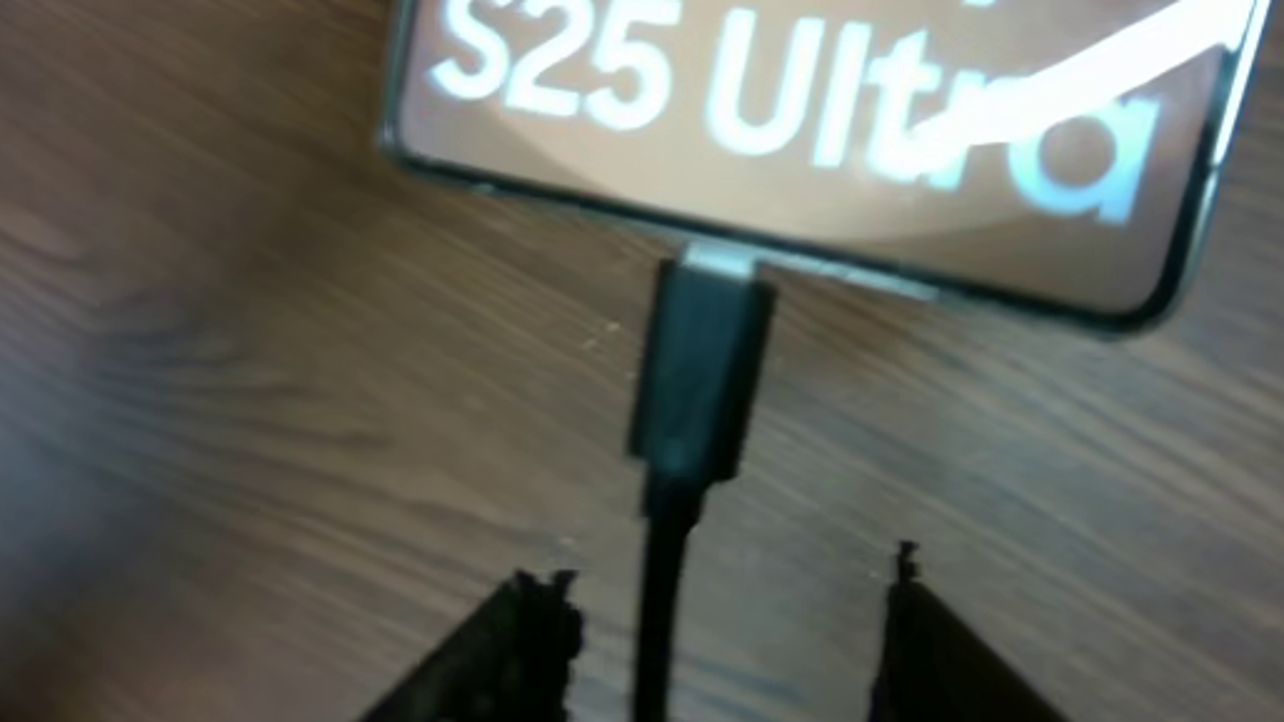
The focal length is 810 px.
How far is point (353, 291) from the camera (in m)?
0.333
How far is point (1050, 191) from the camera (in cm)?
6.4
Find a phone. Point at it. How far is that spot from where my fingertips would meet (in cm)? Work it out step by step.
Where the fingertips would meet: pixel (730, 621), depth ≈ 9.5 cm
Phone: pixel (893, 78), depth ≈ 6.6 cm
Ahead = object depth − fingertip depth = 6.6 − 9.5 = -2.9 cm
Right of the fingertips ≈ 1.3 cm
Down from the fingertips ≈ -5.5 cm
Straight-line distance = √(ahead² + right² + down²) = √((-2.9)² + 1.3² + (-5.5)²) = 6.4 cm
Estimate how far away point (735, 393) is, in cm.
7.5
